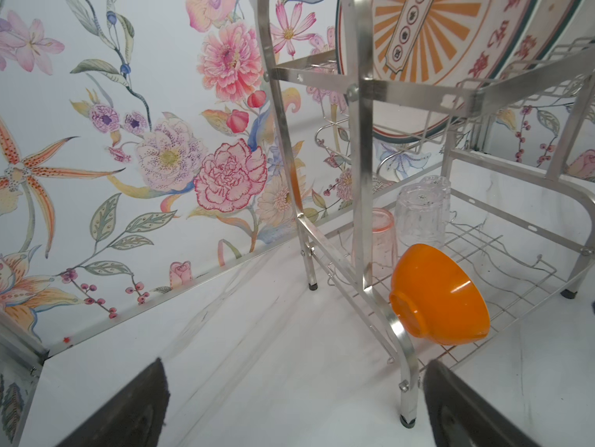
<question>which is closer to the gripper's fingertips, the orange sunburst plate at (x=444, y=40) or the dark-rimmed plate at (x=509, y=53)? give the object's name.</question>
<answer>the dark-rimmed plate</answer>
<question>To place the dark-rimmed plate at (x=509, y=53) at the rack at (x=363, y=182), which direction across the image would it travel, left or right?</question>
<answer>left</answer>
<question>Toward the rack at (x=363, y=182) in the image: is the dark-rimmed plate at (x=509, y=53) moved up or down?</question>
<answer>down</answer>
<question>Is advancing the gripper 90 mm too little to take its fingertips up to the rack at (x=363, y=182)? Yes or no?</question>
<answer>yes</answer>
